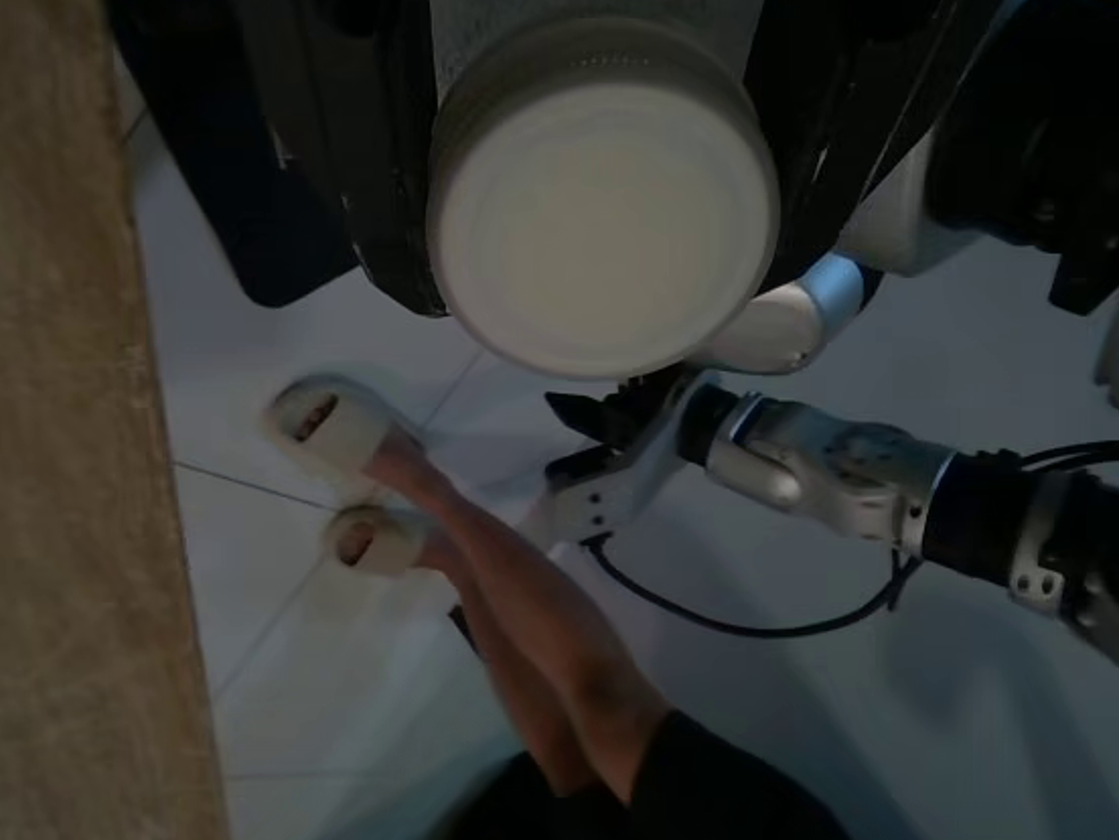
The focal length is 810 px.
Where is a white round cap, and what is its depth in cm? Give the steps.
Position in the image: (605, 222)
Edge pixels: (432, 213), (774, 236)
Size in the image = √((774 − 432)² + (236 − 213)²) = 343 px
Real size ≈ 3.3 cm
Distance from the camera = focal length × real size / size in the image = 810 × 3.3 / 343 = 7.8 cm
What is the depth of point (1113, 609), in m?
0.32
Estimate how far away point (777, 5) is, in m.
0.08
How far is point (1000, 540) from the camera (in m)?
0.35
